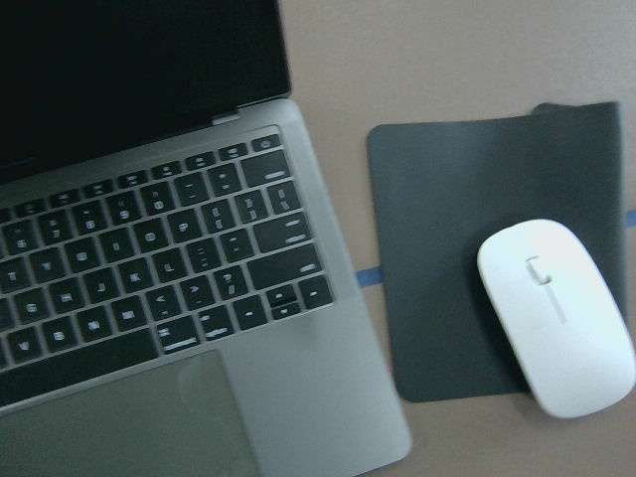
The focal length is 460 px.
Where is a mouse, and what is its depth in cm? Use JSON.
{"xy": [551, 297], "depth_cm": 25.9}
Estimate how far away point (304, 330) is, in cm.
26.0
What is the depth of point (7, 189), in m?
0.26
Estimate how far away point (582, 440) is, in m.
0.27
